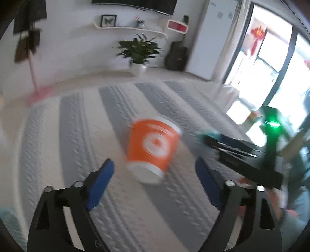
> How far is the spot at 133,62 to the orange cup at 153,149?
roughly 131.6cm
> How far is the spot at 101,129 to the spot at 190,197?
roughly 20.3cm
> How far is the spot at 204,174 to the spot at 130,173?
roughly 12.1cm
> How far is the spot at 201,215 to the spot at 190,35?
roughly 219.5cm
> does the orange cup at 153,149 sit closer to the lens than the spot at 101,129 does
Yep.
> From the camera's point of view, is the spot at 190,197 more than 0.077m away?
Yep.
